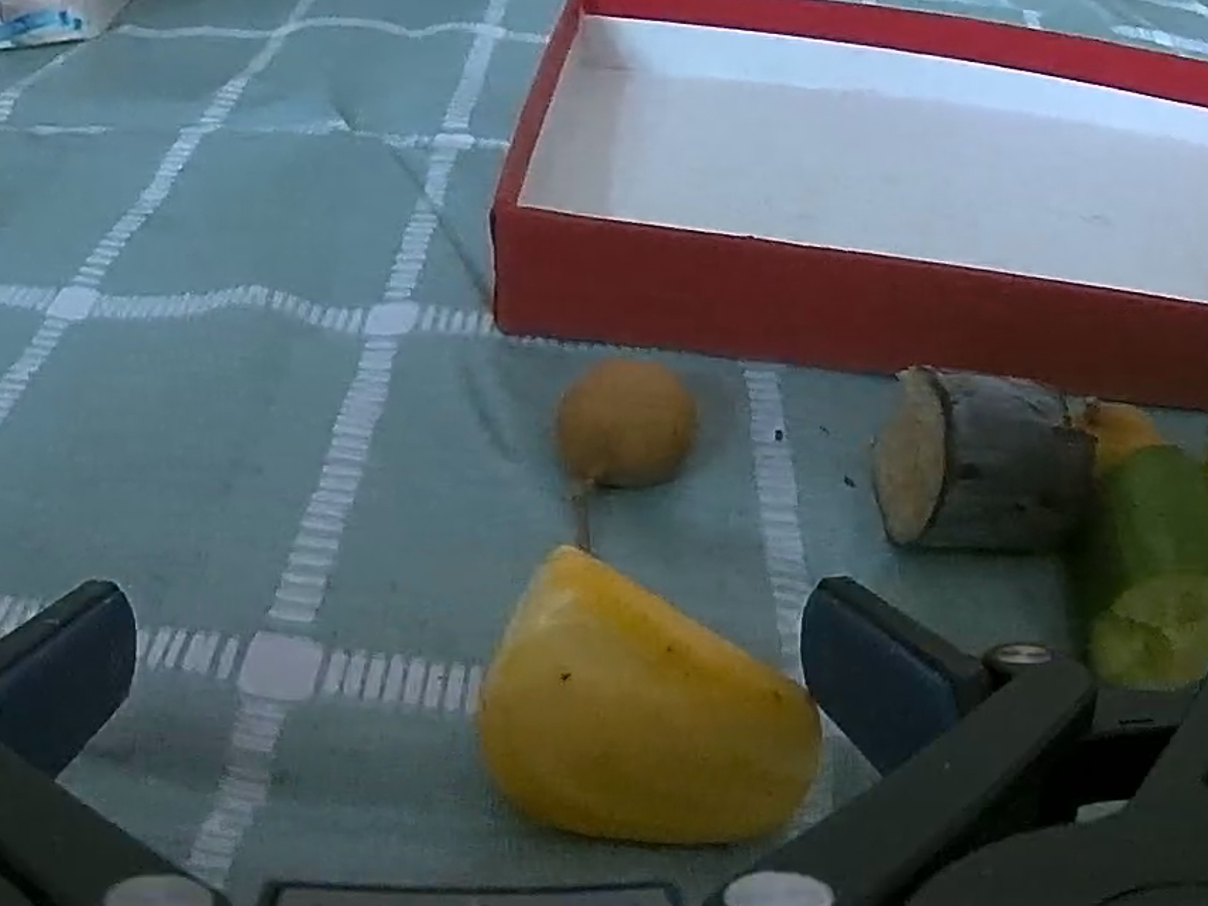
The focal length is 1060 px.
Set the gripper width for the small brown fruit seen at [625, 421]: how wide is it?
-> 1.1 in.
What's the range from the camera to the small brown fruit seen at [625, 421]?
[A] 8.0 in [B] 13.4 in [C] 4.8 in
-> A
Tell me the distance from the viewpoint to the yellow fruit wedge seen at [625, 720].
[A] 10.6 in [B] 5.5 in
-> B
